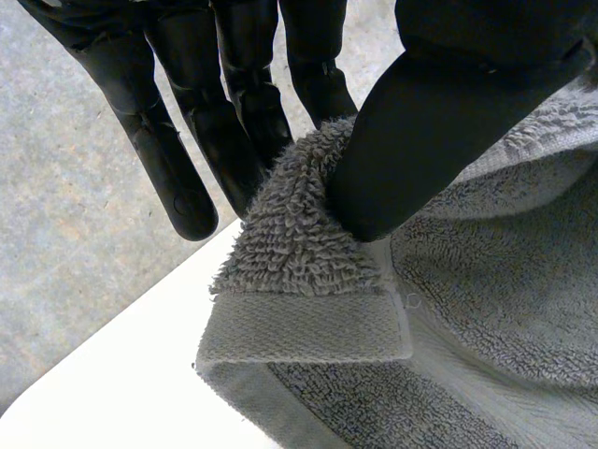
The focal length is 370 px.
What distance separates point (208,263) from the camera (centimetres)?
59.2 centimetres
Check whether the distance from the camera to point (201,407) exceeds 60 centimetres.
nope
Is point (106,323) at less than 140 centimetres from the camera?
yep
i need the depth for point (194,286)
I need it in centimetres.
55.9 centimetres
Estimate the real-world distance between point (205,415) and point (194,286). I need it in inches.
9.1 inches
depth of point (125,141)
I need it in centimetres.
55.7 centimetres
